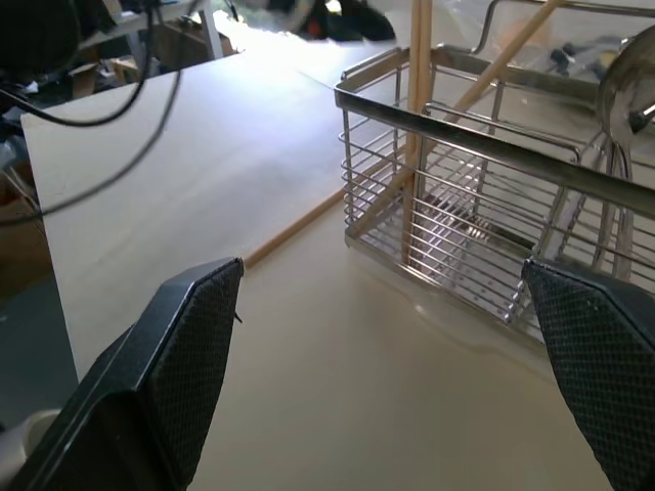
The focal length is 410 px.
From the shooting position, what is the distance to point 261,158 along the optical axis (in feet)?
1.509

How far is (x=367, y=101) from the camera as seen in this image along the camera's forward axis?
210mm

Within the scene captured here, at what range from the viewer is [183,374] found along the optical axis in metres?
0.066

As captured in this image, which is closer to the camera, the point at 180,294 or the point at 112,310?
the point at 180,294

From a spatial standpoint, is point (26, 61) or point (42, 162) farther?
point (42, 162)

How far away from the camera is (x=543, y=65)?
530 millimetres

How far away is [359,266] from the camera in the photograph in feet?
1.071

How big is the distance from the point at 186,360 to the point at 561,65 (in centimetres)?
62.3

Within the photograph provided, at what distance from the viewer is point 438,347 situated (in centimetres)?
26.7

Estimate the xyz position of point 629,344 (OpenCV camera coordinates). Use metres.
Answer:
(0.050, 0.016, 0.065)

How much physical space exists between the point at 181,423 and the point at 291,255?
0.910 feet

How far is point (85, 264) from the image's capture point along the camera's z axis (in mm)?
352

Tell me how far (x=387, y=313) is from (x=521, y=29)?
195mm

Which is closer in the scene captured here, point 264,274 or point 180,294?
point 180,294

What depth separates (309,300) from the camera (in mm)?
305

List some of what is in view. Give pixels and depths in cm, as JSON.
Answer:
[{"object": "metal spoon", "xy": [627, 90], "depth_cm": 18.0}]

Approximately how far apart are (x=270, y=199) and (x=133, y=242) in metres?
0.133

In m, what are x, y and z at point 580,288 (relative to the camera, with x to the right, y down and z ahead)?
(0.051, 0.008, 0.078)
